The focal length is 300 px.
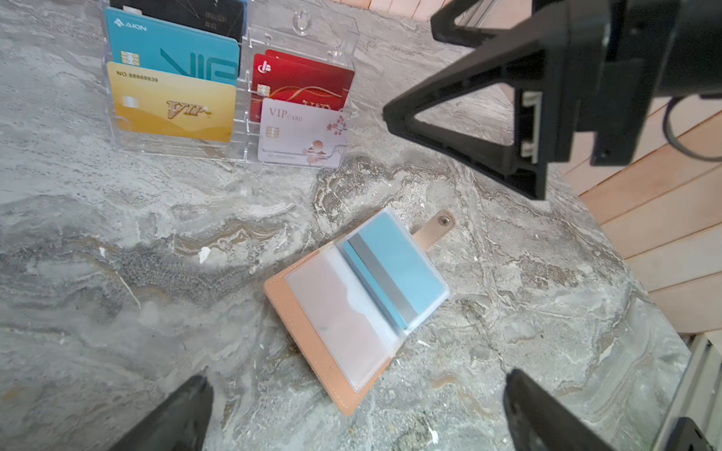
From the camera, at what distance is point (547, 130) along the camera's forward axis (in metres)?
0.109

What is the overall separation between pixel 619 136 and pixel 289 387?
23.0cm

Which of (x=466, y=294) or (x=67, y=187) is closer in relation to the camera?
(x=67, y=187)

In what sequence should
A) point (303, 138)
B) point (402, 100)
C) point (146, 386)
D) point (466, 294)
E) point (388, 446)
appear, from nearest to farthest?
point (402, 100) < point (146, 386) < point (388, 446) < point (303, 138) < point (466, 294)

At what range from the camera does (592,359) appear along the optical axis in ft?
1.218

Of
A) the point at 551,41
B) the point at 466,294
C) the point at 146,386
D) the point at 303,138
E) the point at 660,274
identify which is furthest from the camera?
the point at 660,274

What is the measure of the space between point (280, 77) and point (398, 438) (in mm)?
297

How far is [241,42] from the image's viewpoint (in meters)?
0.249

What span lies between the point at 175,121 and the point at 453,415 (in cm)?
33.5

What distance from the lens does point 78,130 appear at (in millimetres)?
230

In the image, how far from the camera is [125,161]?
235 millimetres

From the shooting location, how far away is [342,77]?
287 mm

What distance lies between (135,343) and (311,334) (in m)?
0.112

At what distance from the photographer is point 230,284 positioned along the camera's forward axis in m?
0.230

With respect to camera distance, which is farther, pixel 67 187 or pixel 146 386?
pixel 67 187

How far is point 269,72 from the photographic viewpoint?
0.260 metres

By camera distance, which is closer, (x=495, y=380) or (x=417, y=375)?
(x=417, y=375)

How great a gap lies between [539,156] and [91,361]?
259 mm

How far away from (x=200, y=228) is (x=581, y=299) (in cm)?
47.5

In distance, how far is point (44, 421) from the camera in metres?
0.158

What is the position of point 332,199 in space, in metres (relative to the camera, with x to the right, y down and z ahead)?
(-0.030, -0.025, 0.307)

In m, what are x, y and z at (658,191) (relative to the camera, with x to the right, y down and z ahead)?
(0.518, -0.056, 0.530)

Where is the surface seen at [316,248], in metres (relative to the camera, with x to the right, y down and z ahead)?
(-0.041, 0.020, 0.275)
